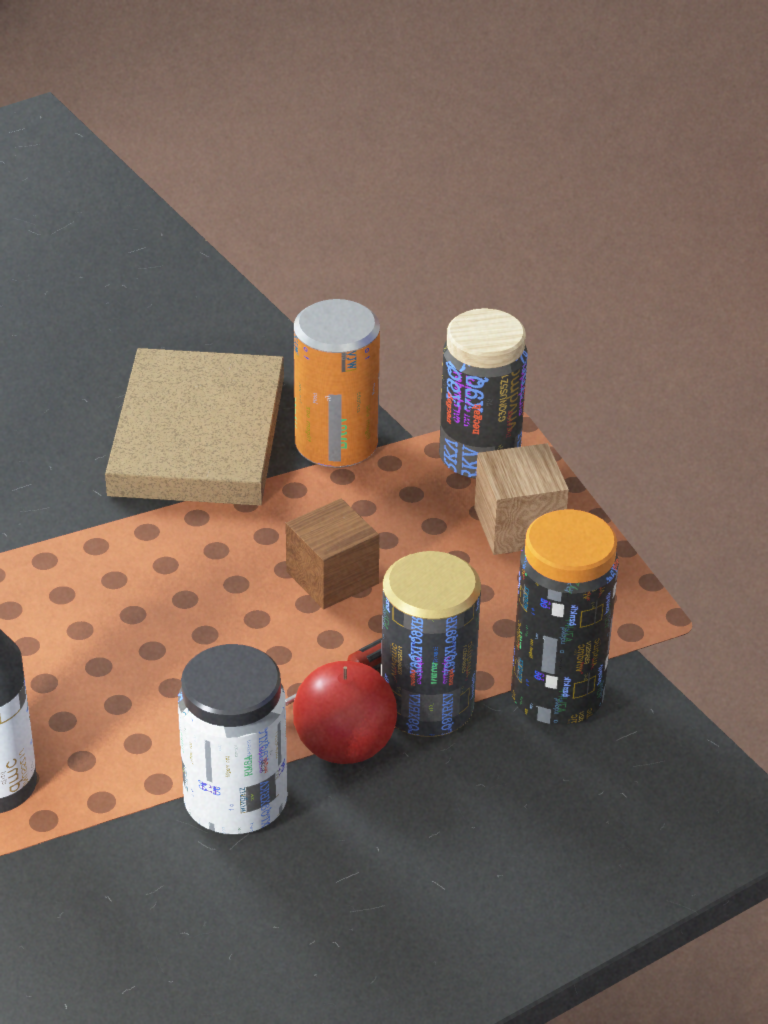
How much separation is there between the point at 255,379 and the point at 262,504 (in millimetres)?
129

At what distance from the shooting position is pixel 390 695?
5.175 feet

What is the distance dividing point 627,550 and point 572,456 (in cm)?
132.6

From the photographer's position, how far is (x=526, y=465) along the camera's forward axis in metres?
1.753

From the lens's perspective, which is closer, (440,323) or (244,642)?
(244,642)

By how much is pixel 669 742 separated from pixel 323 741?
246mm

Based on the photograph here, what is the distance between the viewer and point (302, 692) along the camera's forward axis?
5.162 ft

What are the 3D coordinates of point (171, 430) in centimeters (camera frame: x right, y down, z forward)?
(-16.7, -6.4, 182.8)

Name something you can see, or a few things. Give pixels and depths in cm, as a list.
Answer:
- can [336,382]: 177.1 cm
- block [516,493]: 172.8 cm

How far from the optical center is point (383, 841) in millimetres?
1546

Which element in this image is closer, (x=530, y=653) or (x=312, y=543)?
(x=530, y=653)

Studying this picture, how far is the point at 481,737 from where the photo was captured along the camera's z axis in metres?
1.619

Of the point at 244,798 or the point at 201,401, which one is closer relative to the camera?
the point at 244,798

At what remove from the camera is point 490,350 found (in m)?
1.743

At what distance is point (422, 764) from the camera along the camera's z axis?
1599mm

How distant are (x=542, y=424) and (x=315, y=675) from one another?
62.90 inches

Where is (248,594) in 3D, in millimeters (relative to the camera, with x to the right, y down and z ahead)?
(-101, 61, 1723)

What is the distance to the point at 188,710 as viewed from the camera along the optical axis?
149.1cm
